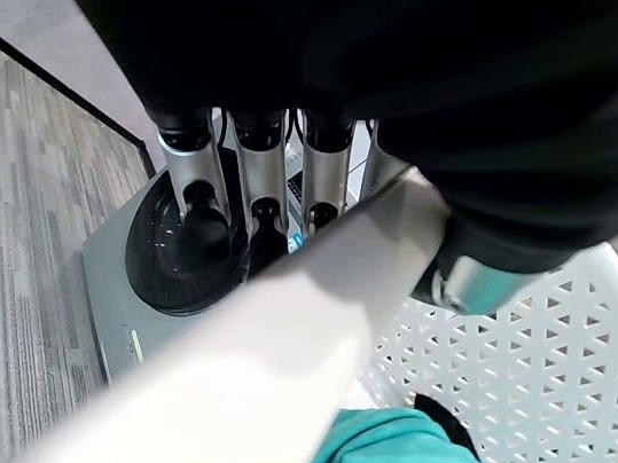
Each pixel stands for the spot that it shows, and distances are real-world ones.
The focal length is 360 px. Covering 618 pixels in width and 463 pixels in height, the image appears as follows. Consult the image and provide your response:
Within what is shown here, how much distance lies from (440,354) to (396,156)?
19.5cm

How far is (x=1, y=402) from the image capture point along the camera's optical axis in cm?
63.9

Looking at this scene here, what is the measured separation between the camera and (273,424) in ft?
0.190

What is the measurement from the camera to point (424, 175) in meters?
0.074

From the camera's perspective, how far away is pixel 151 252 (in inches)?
32.47

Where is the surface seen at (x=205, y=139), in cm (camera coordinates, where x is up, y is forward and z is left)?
(3.0, 11.8, 3.3)

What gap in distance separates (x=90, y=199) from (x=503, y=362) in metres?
1.405

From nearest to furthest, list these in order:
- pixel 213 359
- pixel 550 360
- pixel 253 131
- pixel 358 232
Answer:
pixel 213 359 → pixel 358 232 → pixel 253 131 → pixel 550 360

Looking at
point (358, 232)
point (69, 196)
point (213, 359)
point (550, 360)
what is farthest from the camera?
point (69, 196)

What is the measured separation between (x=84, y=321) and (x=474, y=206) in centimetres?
97.9

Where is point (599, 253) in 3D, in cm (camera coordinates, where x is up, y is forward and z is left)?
(-1.1, 17.6, -13.9)

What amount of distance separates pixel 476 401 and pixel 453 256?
184 millimetres

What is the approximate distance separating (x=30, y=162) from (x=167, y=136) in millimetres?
1338

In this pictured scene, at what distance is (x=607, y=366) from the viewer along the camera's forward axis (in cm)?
18.5

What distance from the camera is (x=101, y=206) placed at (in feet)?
4.309

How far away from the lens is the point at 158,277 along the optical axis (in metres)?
0.791

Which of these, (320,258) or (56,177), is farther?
(56,177)

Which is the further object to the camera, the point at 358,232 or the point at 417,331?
the point at 417,331

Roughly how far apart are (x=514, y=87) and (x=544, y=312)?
188 mm

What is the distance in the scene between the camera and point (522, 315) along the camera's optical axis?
0.663ft

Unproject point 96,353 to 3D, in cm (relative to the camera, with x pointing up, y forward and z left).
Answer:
(-27.8, 78.7, 48.3)

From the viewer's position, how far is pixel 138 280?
0.797m

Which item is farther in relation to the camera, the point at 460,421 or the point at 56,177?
the point at 56,177
